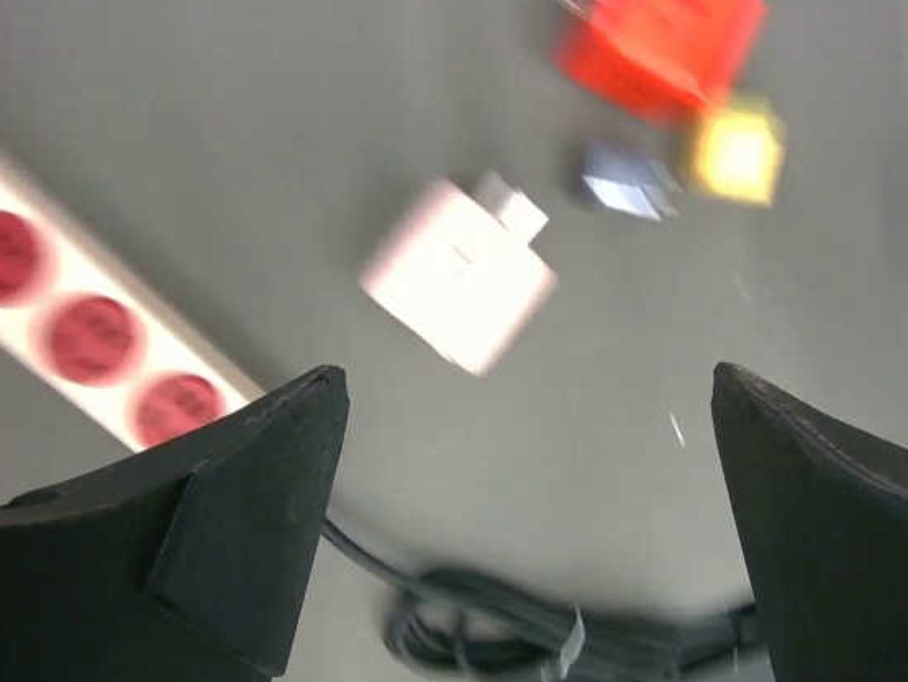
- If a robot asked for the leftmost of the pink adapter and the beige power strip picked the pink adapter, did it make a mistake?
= yes
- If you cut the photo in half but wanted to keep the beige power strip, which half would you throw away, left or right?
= right
